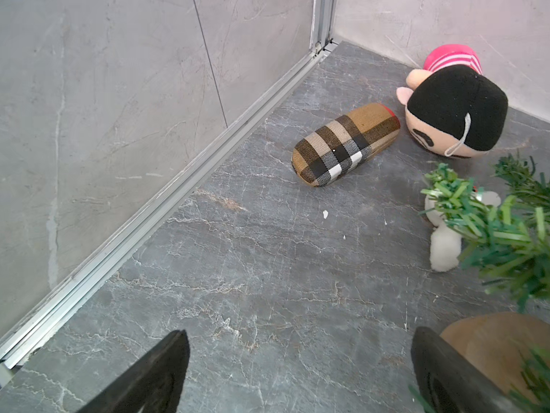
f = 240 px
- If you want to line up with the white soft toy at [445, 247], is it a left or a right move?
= right
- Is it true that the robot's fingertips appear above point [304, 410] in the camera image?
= yep
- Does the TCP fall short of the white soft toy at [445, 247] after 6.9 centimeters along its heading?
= yep
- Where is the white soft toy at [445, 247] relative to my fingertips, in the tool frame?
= right by 15.1 centimeters, down by 6.1 centimeters, forward by 14.8 centimeters
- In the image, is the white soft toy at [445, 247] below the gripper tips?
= nope
